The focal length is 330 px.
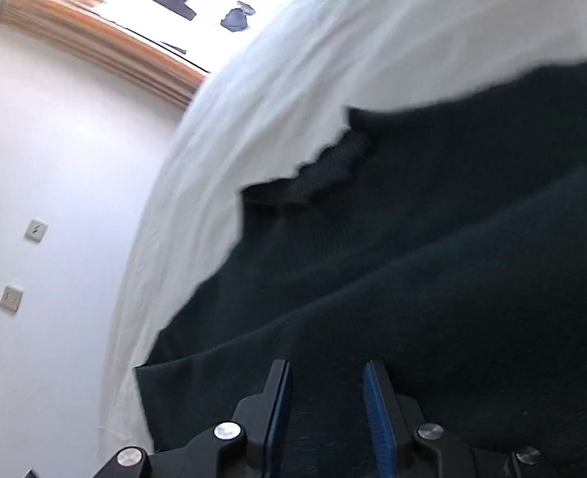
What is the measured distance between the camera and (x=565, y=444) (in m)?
0.055

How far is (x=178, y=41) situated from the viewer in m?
2.698

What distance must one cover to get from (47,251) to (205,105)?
3.308 feet

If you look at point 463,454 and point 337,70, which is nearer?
point 463,454

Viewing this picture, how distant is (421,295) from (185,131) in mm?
831

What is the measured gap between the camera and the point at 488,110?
0.121m

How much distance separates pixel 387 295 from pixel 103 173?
1.827 metres

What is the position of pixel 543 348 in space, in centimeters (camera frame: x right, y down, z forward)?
(7.3, 3.0, 7.3)

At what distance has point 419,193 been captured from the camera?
5.33 inches

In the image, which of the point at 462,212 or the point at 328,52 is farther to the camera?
the point at 328,52

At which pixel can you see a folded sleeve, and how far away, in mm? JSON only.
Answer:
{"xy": [514, 286], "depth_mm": 83}

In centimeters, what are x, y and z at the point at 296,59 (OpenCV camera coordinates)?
(-0.2, -23.1, 38.1)

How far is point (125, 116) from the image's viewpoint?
1.817 m

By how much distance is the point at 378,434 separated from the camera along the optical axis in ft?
0.251

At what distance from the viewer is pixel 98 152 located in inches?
62.00

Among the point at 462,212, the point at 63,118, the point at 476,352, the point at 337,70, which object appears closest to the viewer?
the point at 476,352

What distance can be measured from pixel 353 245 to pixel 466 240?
0.185 ft

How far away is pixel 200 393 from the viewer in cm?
19.3
